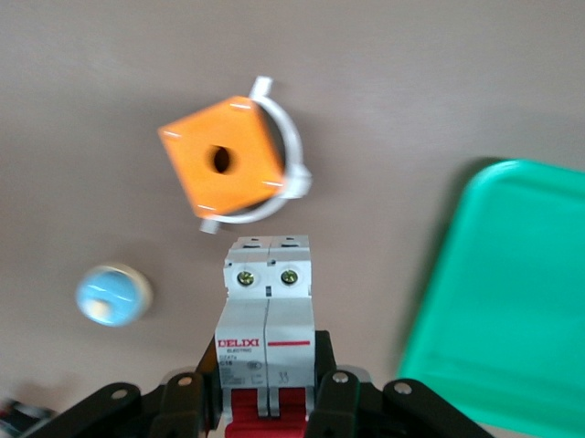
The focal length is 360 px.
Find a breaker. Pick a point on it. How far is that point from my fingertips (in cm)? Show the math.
Where the fingertips would meet: pixel (271, 349), depth ≈ 16.4 cm
Breaker: pixel (265, 332), depth ≈ 12.7 cm
Ahead = object depth − fingertip depth = 12.7 − 16.4 = -3.7 cm
Right of the fingertips ≈ 0.0 cm
Down from the fingertips ≈ -1.9 cm
Total distance = √(ahead² + right² + down²) = √((-3.7)² + 0.0² + (-1.9)²) = 4.2 cm
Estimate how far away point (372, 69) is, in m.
0.303
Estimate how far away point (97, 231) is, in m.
0.366
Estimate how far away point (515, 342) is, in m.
0.362
